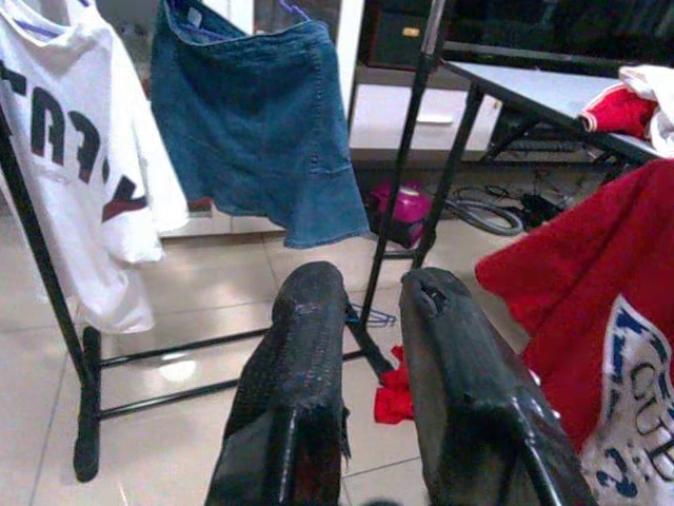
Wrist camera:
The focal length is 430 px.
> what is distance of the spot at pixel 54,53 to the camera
51.6 centimetres
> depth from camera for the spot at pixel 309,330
7.1 centimetres
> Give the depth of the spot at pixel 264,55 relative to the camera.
59.7 centimetres
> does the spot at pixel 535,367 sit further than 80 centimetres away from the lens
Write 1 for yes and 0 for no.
0
